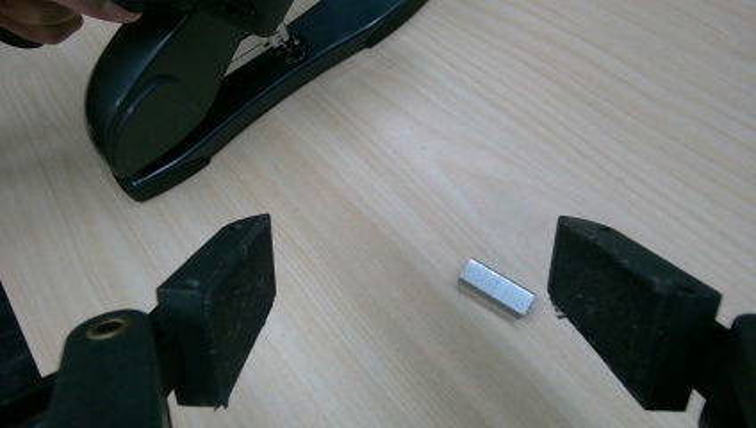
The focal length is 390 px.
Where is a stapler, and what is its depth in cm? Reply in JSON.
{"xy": [188, 81], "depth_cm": 20.3}
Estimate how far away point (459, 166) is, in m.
0.221
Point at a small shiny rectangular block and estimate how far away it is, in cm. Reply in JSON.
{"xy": [482, 279], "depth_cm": 18.5}
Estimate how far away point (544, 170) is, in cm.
21.2
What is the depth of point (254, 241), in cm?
8.4
